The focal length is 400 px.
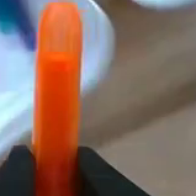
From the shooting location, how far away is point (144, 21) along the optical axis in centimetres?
25.3

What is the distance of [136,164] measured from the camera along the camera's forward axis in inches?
10.59

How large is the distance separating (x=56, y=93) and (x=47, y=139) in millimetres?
11

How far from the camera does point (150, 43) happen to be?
10.08 inches

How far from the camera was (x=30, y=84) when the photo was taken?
251 mm

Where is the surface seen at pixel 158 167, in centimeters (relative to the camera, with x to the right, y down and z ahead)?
(3.8, 4.5, 27.0)

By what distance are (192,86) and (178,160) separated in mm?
48

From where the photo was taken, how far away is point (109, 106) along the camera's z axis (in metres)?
0.261

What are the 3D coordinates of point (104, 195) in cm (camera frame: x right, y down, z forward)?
(0.1, 1.9, 7.9)

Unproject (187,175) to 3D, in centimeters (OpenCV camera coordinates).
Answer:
(5.6, 5.0, 27.2)

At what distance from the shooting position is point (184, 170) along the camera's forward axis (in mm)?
272

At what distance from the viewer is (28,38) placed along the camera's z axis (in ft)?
0.807

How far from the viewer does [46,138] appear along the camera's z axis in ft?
0.297

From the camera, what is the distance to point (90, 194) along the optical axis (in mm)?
83

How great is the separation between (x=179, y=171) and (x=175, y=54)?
0.076 m
